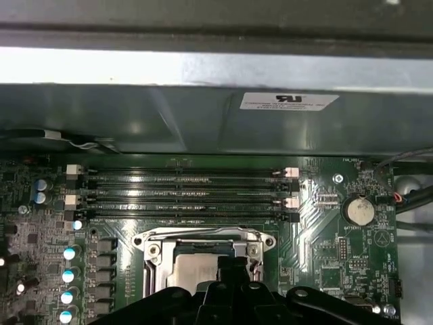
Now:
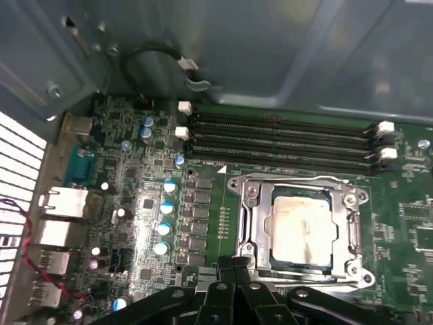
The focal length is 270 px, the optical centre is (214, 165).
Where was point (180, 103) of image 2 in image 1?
[68, 166]
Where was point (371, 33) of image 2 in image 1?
[228, 122]
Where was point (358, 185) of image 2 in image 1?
[267, 230]
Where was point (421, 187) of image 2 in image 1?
[330, 226]
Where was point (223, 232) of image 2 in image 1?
[130, 290]
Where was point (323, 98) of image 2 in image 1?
[223, 146]
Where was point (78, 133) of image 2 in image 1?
out of view
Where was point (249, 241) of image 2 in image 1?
hidden
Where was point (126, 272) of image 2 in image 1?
out of view
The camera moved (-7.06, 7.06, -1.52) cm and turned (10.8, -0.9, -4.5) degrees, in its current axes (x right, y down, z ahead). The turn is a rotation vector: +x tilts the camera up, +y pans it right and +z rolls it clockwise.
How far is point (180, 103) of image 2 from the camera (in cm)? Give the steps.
Match in image 1: (68, 166)
Lens distortion: small
Corrected for the turn = (68, 166) rotated by (-10.8, 0.9, 4.5) degrees = (70, 206)
Shift in x = 70 − 180 = -110 px
Pixels from centre = 70 − 214 = -144 px
Depth = (focal length × move right − pixels from centre × move ahead) ÷ shift = (270 × (-7.06) − (-144) × (-1.52)) ÷ (-110) = (-1906.2 − 218.88) ÷ (-110) = -2125.08 ÷ (-110) = 19.3 cm
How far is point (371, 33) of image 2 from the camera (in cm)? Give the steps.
Match in image 1: (228, 122)
Lens distortion: small
Corrected for the turn = (228, 122) rotated by (-10.8, 0.9, 4.5) degrees = (233, 175)
Shift in y = 175 − 33 = 142 px
Pixels from centre = 175 − 165 = 10 px
Depth = (focal length × move down − pixels from centre × move ahead) ÷ shift = (270 × 7.06 − 10 × (-1.52)) ÷ 142 = (1906.2 − (-15.2)) ÷ 142 = 1921.4 ÷ 142 = 13.5 cm
